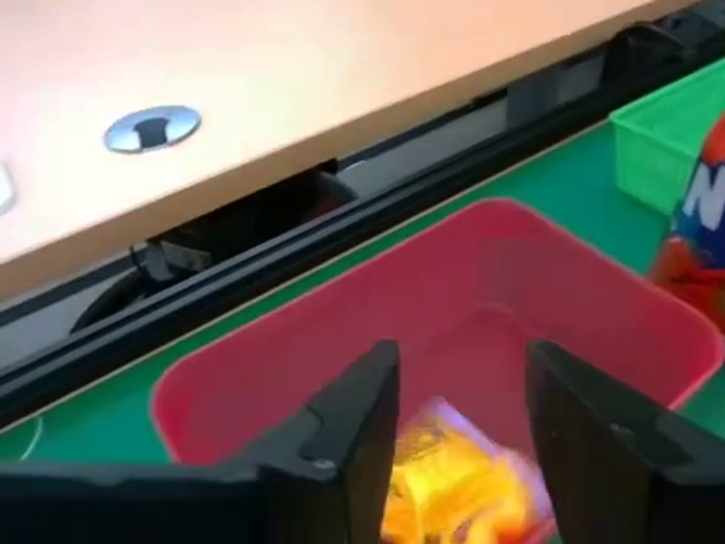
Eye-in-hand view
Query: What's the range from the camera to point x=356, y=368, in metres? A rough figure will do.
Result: Somewhere near 0.09 metres.
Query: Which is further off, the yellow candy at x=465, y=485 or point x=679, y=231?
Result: Point x=679, y=231.
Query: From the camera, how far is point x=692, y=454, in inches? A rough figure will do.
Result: Maybe 2 inches.
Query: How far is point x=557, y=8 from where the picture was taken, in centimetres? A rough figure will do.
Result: 58 centimetres or so.
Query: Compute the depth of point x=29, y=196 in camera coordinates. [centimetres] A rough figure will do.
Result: Estimated at 38 centimetres.
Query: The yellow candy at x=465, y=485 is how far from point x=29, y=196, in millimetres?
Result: Roughly 356 millimetres.
